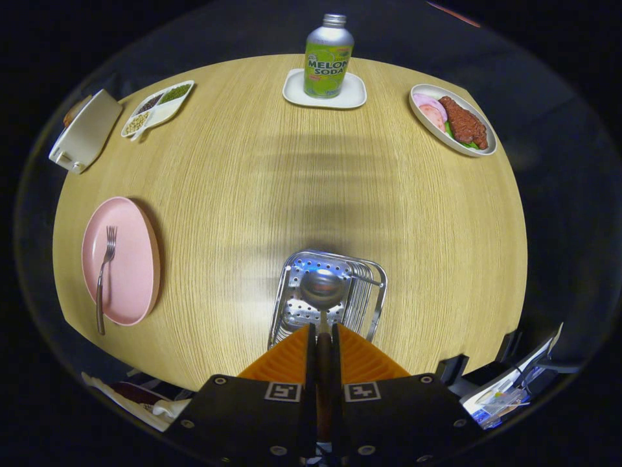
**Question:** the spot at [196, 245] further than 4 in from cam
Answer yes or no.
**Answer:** yes

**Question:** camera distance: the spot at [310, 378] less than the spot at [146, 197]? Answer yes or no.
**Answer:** yes

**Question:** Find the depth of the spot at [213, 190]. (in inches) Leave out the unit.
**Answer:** 9.8

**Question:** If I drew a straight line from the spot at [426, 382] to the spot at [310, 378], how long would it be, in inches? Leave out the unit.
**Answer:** 2.0

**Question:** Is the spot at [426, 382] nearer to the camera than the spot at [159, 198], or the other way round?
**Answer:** spot at [426, 382]

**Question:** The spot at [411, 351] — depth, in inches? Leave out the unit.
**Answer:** 8.5

